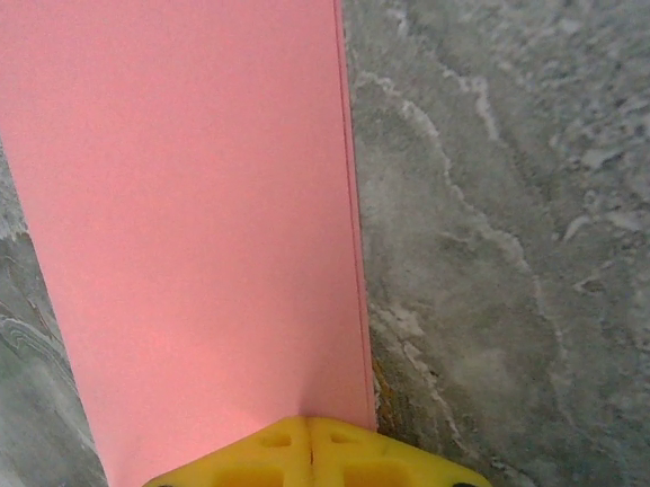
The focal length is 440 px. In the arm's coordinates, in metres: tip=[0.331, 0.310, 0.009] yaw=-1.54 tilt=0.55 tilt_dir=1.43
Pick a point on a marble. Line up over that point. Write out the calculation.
Marble: pixel (510, 118)
Spot straight below the gripper: (316, 437)
Gap right in the picture: about 0.031 m
Gap up in the picture: about 0.064 m
Picture right, in the arm's axes = (cos(yaw), sin(yaw)) = (cos(-1.54), sin(-1.54)) = (0.031, -1.000)
Picture up, in the arm's axes = (-sin(yaw), cos(yaw)) = (1.000, 0.031)
Move = gap right * picture right + gap up * picture up = 0.031 * (0.031, -1.000) + 0.064 * (1.000, 0.031) = (0.065, -0.029) m
New position = tip + move = (0.331, 0.310) + (0.065, -0.029) = (0.396, 0.281) m
Distance to move = sqrt(0.065^2 + (-0.029)^2) = 0.071 m
Lined up before moving (within 0.02 m)? 0.071 >= 0.02, so no
